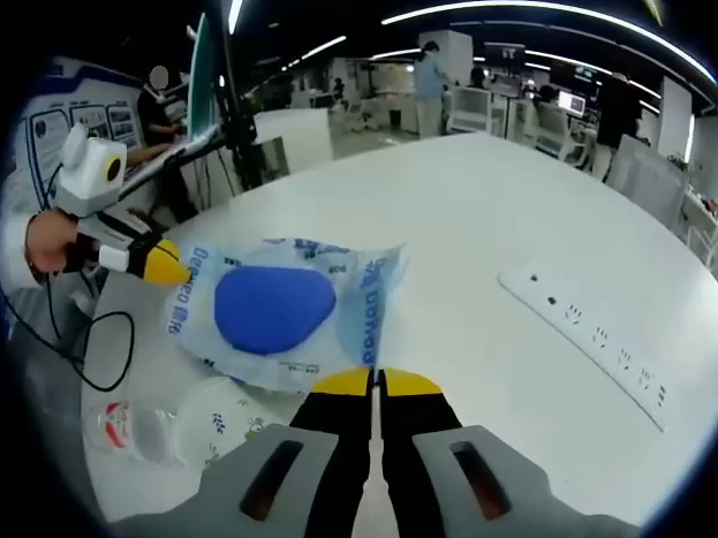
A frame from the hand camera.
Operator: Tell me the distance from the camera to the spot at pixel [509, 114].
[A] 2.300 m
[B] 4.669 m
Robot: [A] 2.300 m
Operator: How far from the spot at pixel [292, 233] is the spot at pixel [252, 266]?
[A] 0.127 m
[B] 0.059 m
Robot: [A] 0.127 m
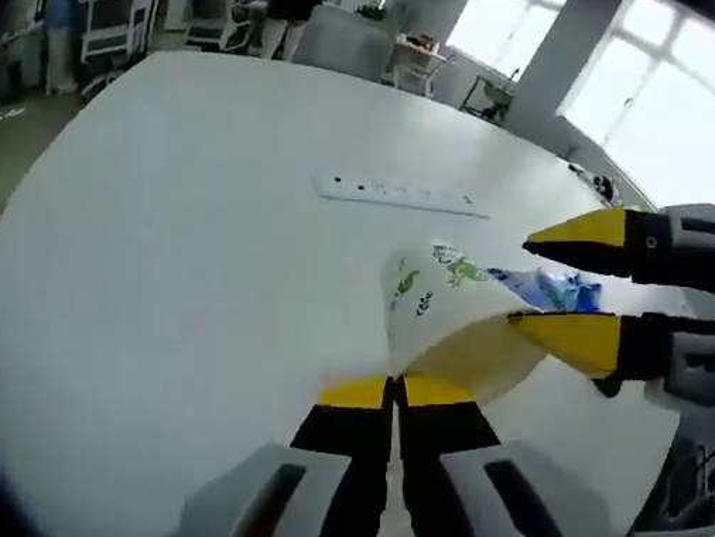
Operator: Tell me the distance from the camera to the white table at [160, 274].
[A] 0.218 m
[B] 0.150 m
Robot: [A] 0.218 m
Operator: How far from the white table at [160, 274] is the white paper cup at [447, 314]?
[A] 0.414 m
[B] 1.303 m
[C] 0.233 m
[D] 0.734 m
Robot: [C] 0.233 m
